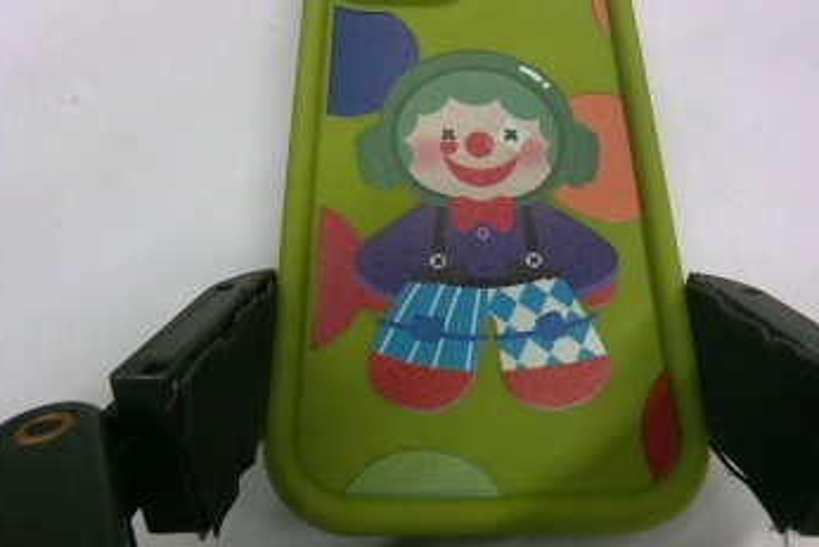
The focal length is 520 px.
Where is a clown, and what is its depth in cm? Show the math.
Position in the image: (484, 256)
Edges: (382, 230), (590, 230)
Apparent span = 590 - 382 = 208 px
Actual span ≈ 3.7 cm
Distance = focal length * actual span / apparent span = 520 * 3.7 / 208 = 9.2 cm
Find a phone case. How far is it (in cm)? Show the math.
Position in the image: (484, 389)
Edges: (280, 267), (678, 267)
Apparent span = 678 - 280 = 398 px
Actual span ≈ 6.8 cm
Distance = focal length * actual span / apparent span = 520 * 6.8 / 398 = 8.9 cm
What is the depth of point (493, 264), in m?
0.089
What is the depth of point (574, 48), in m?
0.106
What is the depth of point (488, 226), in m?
0.091
